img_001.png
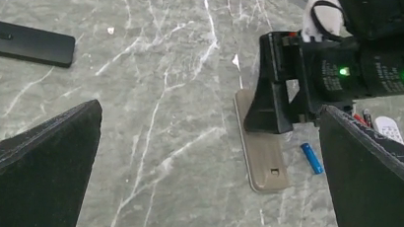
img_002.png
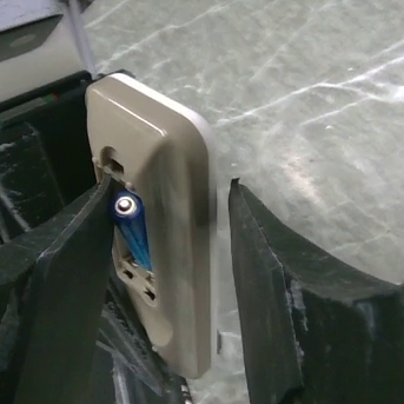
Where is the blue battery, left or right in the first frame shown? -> right
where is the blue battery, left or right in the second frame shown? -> left
